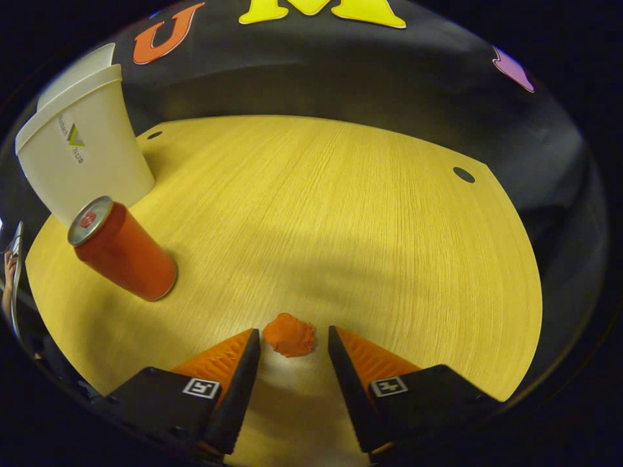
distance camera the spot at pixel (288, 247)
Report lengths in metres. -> Along the camera's viewing axis, the spot at pixel (288, 247) is 0.216m out.
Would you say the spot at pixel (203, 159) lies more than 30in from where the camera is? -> Nope
